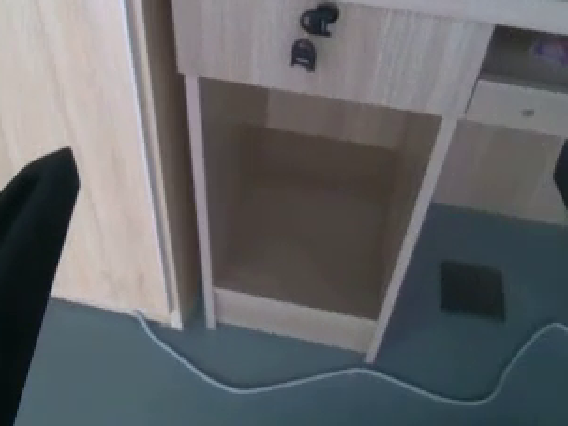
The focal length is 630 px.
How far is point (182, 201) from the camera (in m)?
0.85
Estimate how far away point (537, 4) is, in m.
0.49
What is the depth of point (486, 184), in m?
1.17
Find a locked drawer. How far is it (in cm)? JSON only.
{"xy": [396, 59], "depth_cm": 57.2}
